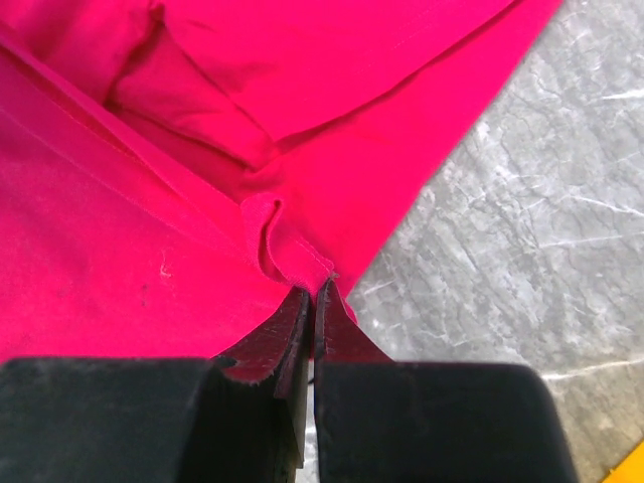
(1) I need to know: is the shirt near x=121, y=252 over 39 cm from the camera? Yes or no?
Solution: No
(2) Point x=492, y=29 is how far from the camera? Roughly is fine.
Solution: About 20 cm
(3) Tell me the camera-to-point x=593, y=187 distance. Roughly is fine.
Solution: About 21 cm
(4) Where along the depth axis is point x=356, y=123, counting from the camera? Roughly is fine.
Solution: About 20 cm
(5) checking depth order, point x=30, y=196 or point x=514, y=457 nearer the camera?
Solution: Point x=514, y=457
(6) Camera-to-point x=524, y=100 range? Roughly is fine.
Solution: About 21 cm
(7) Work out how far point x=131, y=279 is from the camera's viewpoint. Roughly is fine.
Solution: About 19 cm
